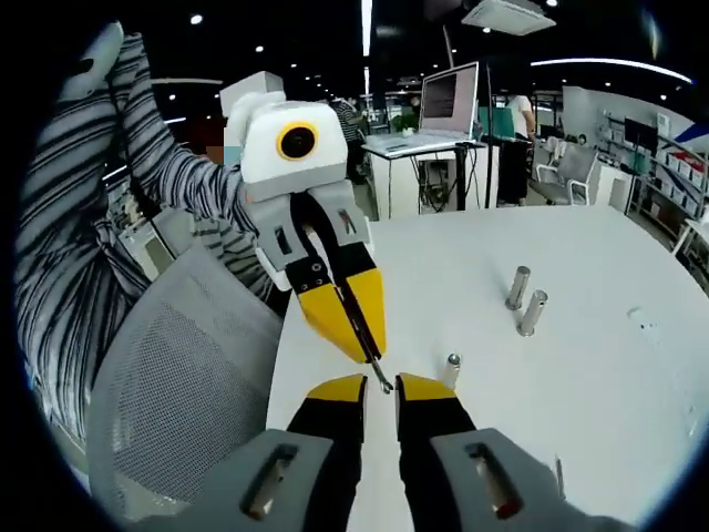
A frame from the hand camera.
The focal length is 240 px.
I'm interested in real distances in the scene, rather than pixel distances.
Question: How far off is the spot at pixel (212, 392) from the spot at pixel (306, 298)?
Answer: ~23.7 centimetres.

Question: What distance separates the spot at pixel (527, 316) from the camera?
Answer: ~23.7 centimetres.

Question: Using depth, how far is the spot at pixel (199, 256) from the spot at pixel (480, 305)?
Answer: ~42.1 centimetres.

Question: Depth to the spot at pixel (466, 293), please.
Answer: ~33.1 centimetres.

